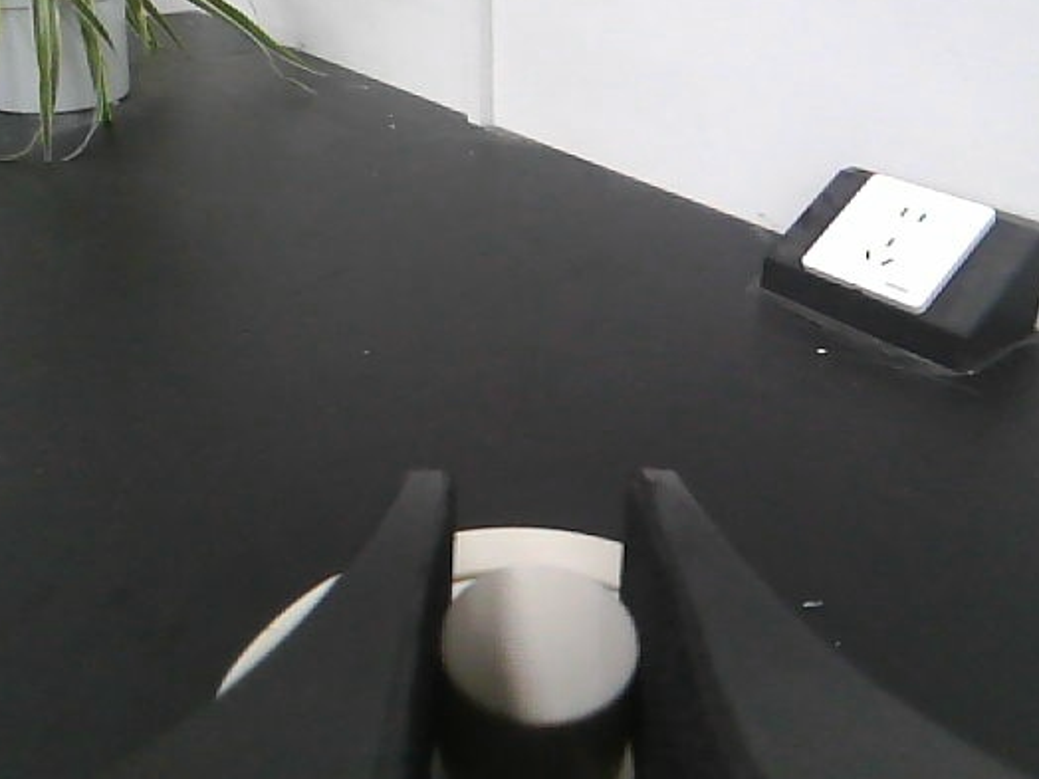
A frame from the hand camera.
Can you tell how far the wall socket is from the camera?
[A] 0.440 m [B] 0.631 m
B
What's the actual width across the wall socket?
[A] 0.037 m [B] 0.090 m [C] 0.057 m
B
